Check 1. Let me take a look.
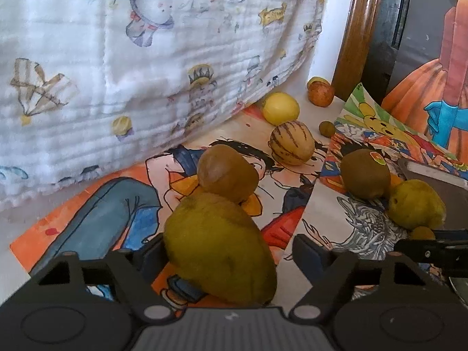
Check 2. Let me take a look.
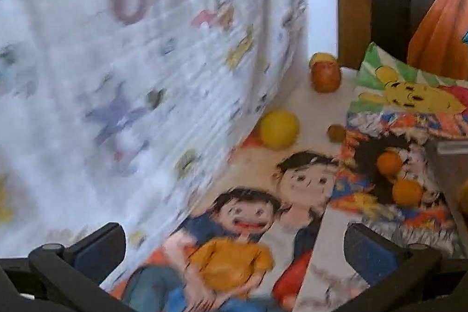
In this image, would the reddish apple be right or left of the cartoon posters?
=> right
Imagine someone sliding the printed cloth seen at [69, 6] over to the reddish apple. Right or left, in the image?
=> right
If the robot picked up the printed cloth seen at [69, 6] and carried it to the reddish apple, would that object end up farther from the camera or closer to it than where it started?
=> farther
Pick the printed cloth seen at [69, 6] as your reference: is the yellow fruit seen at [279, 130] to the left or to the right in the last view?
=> right
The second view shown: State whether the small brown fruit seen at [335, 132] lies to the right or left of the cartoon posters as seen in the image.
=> right
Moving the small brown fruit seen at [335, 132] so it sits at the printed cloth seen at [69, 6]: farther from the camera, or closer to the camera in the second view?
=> closer
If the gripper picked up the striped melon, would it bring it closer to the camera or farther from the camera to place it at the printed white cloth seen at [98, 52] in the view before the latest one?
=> closer
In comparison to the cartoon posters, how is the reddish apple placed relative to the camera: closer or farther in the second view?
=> farther
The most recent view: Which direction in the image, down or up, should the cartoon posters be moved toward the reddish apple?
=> up
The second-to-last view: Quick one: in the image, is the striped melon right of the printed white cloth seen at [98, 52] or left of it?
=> right
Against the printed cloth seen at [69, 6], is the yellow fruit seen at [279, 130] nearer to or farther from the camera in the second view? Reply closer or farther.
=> farther
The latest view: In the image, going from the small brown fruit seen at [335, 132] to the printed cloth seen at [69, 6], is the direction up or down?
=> up
